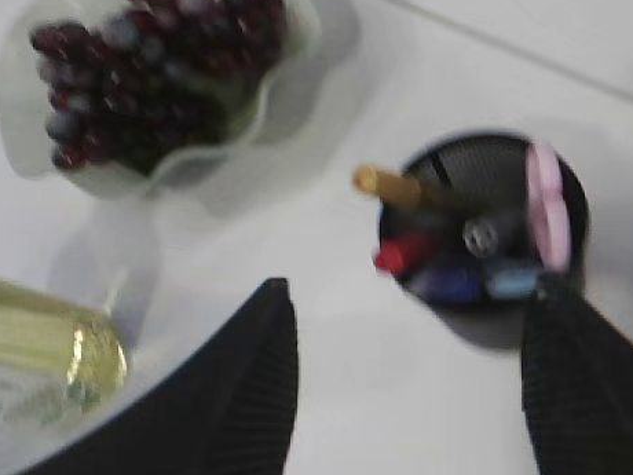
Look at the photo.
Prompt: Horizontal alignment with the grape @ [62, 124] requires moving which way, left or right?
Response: left

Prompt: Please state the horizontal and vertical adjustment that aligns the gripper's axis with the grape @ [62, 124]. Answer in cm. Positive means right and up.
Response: -18.2, -6.6

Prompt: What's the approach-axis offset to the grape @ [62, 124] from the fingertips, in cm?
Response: 24.8

